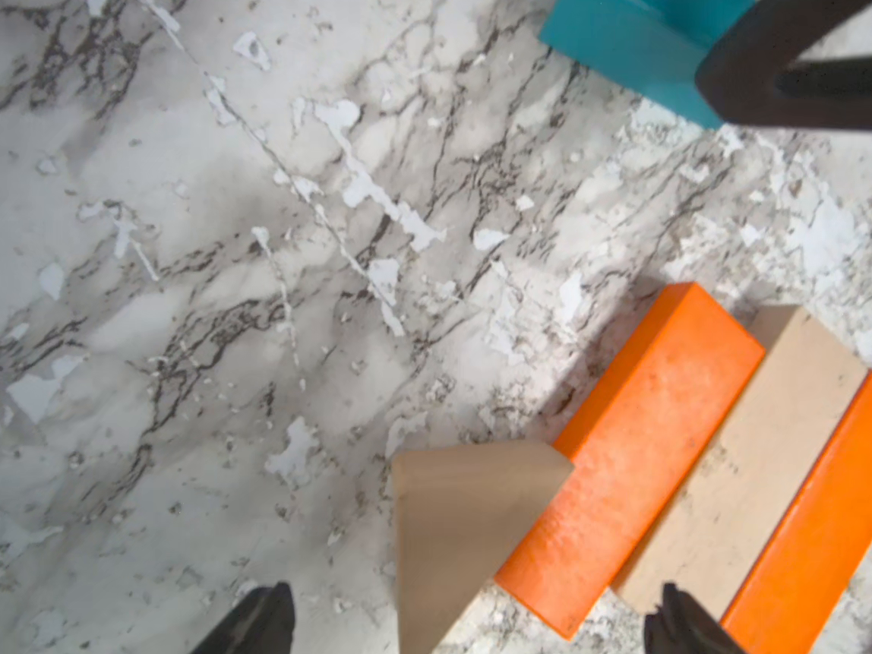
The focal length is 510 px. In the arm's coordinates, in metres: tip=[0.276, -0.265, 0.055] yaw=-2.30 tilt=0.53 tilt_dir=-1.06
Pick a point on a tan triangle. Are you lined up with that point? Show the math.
Tan triangle: pixel (469, 518)
Where the gripper would land: (451, 574)
Offset right in the picture ≈ 0.004 m
Offset up in the picture ≈ 0.010 m
Picture right, in the arm's axes = (cos(yaw), sin(yaw)) = (cos(-2.30), sin(-2.30)) = (-0.666, -0.746)
Picture up, in the arm's axes = (-sin(yaw), cos(yaw)) = (0.746, -0.666)
Move = offset right * picture right + offset up * picture up = 0.004 * (-0.666, -0.746) + 0.010 * (0.746, -0.666) = (0.005, -0.010) m
New position = tip + move = (0.276, -0.265) + (0.005, -0.010) = (0.281, -0.275) m
Length of the move = sqrt(0.005^2 + (-0.010)^2) = 0.011 m
Lined up (within 0.02 m)? 0.011 < 0.02, so yes
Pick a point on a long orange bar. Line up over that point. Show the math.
Long orange bar: pixel (642, 427)
Where the gripper would land: (451, 574)
Offset right in the picture ≈ 0.052 m
Offset up in the picture ≈ 0.025 m
Picture right, in the arm's axes = (cos(yaw), sin(yaw)) = (cos(-2.30), sin(-2.30)) = (-0.666, -0.746)
Picture up, in the arm's axes = (-sin(yaw), cos(yaw)) = (0.746, -0.666)
Move = offset right * picture right + offset up * picture up = 0.052 * (-0.666, -0.746) + 0.025 * (0.746, -0.666) = (-0.016, -0.055) m
New position = tip + move = (0.276, -0.265) + (-0.016, -0.055) = (0.260, -0.320) m
Length of the move = sqrt((-0.016)^2 + (-0.055)^2) = 0.057 m
Lined up before moving (within 0.02 m)? 0.057 >= 0.02, so no
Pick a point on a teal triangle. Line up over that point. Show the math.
Teal triangle: pixel (647, 5)
Where the gripper would land: (451, 574)
Offset right in the picture ≈ 0.043 m
Offset up in the picture ≈ 0.116 m
Picture right, in the arm's axes = (cos(yaw), sin(yaw)) = (cos(-2.30), sin(-2.30)) = (-0.666, -0.746)
Picture up, in the arm's axes = (-sin(yaw), cos(yaw)) = (0.746, -0.666)
Move = offset right * picture right + offset up * picture up = 0.043 * (-0.666, -0.746) + 0.116 * (0.746, -0.666) = (0.058, -0.109) m
New position = tip + move = (0.276, -0.265) + (0.058, -0.109) = (0.334, -0.374) m
Length of the move = sqrt(0.058^2 + (-0.109)^2) = 0.123 m
Lined up before moving (within 0.02 m)? 0.123 >= 0.02, so no
